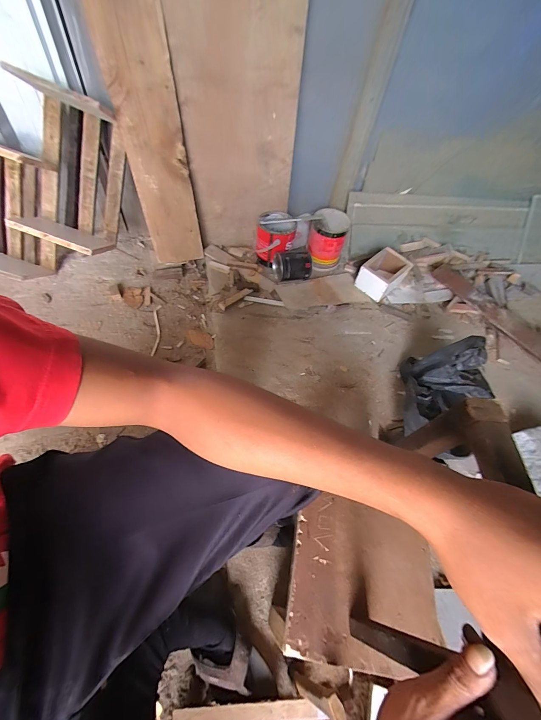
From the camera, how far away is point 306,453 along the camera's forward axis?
0.216 metres

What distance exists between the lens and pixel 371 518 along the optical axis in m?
0.505

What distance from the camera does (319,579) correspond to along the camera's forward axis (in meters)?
0.442

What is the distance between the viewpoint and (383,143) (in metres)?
1.102

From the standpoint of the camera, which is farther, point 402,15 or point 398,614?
point 402,15

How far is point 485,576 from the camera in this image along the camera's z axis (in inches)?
6.40

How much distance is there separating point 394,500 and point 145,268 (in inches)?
46.75

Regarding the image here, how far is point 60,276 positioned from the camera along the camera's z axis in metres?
1.075

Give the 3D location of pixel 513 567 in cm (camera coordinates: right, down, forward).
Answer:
(13.2, 11.3, 15.7)

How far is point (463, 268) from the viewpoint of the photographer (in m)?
1.273

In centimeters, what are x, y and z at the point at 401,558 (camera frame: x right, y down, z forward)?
(21.6, 32.9, 47.7)

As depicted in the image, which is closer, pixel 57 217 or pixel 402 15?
pixel 402 15

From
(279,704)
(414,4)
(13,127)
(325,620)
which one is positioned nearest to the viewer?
(325,620)

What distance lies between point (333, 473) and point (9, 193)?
1.372 metres

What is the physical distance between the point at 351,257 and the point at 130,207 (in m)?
0.936

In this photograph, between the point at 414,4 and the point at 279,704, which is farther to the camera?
the point at 414,4

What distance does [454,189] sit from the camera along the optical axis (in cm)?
122.1

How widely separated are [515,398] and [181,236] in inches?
50.95

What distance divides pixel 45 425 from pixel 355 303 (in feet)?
3.427

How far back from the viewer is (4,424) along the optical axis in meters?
0.197

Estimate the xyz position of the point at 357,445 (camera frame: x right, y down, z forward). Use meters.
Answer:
(0.064, 0.063, 0.210)

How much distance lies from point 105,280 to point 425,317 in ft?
4.016

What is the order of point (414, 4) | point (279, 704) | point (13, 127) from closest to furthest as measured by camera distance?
point (279, 704)
point (414, 4)
point (13, 127)
